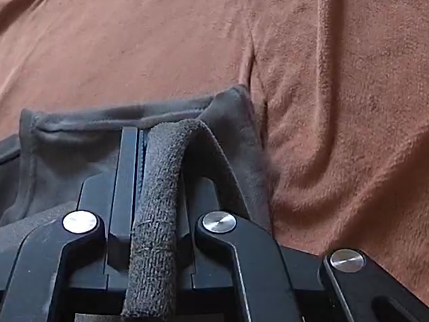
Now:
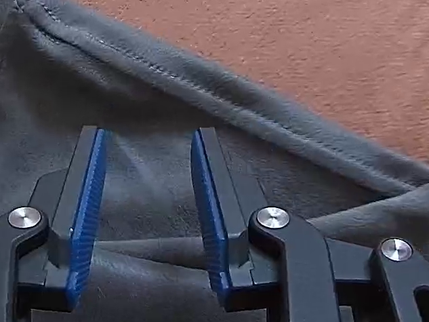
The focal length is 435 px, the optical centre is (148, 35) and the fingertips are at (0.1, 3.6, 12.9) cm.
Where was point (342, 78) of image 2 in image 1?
[189, 75]
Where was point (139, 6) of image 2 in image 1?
[94, 98]
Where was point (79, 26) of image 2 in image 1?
[63, 120]
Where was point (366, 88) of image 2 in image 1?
[202, 73]
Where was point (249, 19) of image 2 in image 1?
[142, 73]
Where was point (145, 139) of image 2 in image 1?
[100, 158]
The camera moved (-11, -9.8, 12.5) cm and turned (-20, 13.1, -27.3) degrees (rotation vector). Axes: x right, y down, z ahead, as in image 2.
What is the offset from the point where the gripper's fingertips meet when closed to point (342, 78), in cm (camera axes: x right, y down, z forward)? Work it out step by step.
In image 1: (189, 75)
Lens distortion: large, but it mostly cancels out here
Without the rotation = (189, 75) rotated by (20, -13.1, 27.3) degrees = (105, -84)
Disparity in x = 105 - 342 = -237 px
Pixels from centre = 105 - 148 = -43 px
Depth = (focal length * move right - pixels from centre * move ahead) / disparity = (435 * (-11) - (-43) * 12.5) / (-237) = (-4785 - (-537.5)) / (-237) = -4247.5 / (-237) = 17.9 cm
Right of the camera: about 8.6 cm
Down from the camera: about 1.9 cm
From the fingertips = (right, down, depth) - fingertips = (8.6, 1.9, 17.9) - (0.1, 3.6, 12.9) = (8.5, -1.7, 5.0) cm
Between the fingers? no
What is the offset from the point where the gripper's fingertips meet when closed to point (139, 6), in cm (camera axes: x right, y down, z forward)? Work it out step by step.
In image 1: (94, 98)
Lens distortion: small
Without the rotation = (94, 98) rotated by (20, -13.1, 27.3) degrees = (1, -111)
Disparity in x = 1 - 139 = -138 px
Pixels from centre = 1 - 148 = -147 px
Depth = (focal length * move right - pixels from centre * move ahead) / disparity = (435 * (-11) - (-147) * 12.5) / (-138) = (-4785 - (-1837.5)) / (-138) = -2947.5 / (-138) = 21.4 cm
Right of the camera = (x - centre x) * depth / focal length = (139 - 148) * 21.4 / 435 = -0.4 cm
Down from the camera = (y - centre y) * depth / focal length = (6 - 35) * 21.4 / 435 = -1.4 cm
From the fingertips = (right, down, depth) - fingertips = (-0.4, -1.4, 21.4) - (0.1, 3.6, 12.9) = (-0.5, -5.0, 8.5) cm
Between the fingers? no
